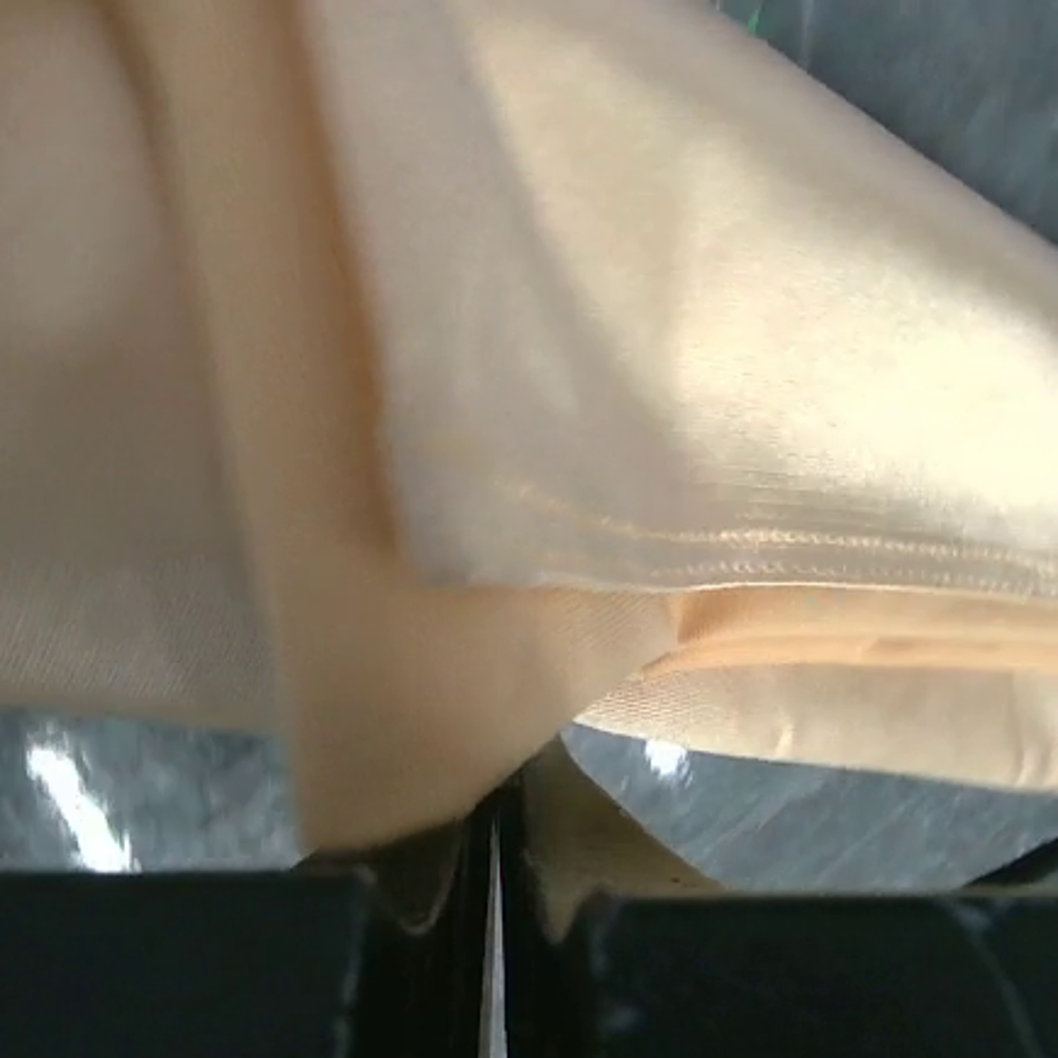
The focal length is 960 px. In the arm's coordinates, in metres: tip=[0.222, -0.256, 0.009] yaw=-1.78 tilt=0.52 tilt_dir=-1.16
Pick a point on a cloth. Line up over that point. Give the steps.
Cloth: pixel (405, 383)
Spot straight below the gripper: (498, 708)
Error right in the picture ~ -0.012 m
Error up in the picture ~ 0.058 m
Picture right, in the arm's axes = (cos(yaw), sin(yaw)) = (cos(-1.78), sin(-1.78)) = (-0.208, -0.978)
Picture up, in the arm's axes = (-sin(yaw), cos(yaw)) = (0.978, -0.208)
Move = error right * picture right + error up * picture up = -0.012 * (-0.208, -0.978) + 0.058 * (0.978, -0.208) = (0.059, 0.000) m
New position = tip + move = (0.222, -0.256) + (0.059, 0.000) = (0.281, -0.256) m
Distance to move = sqrt(0.059**2 + 0.000**2) = 0.059 m
Lined up before the move (within 0.02 m)? 0.059 >= 0.02, so no
